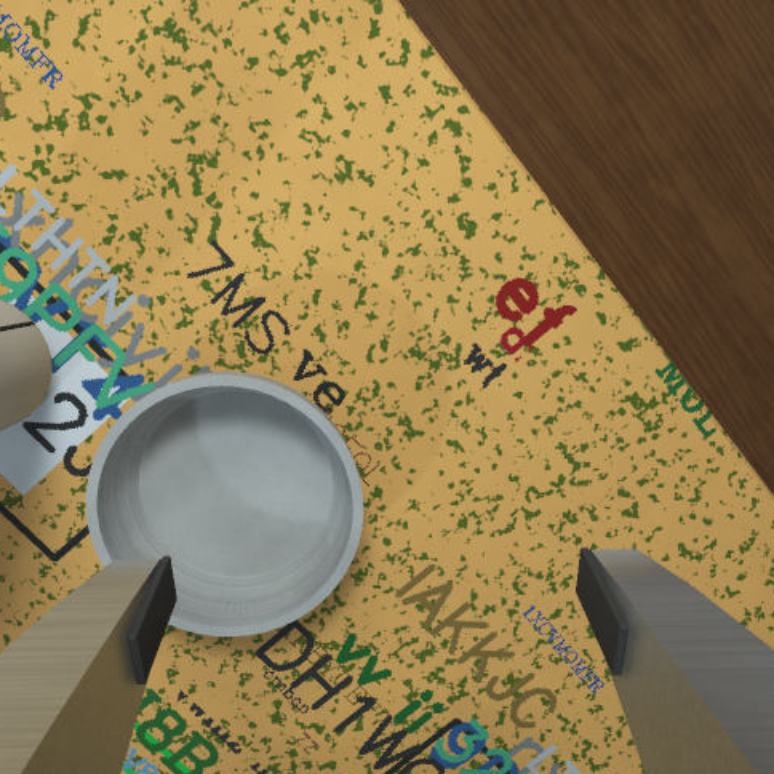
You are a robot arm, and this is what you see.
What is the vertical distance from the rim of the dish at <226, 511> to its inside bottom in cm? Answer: 3.2 cm.
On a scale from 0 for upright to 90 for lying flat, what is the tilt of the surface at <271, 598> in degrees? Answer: 11 degrees.
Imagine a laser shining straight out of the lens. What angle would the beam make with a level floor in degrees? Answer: 80 degrees.
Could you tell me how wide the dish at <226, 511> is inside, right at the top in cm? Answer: 9.6 cm.
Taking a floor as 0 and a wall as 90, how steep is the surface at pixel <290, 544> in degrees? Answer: 0 degrees.
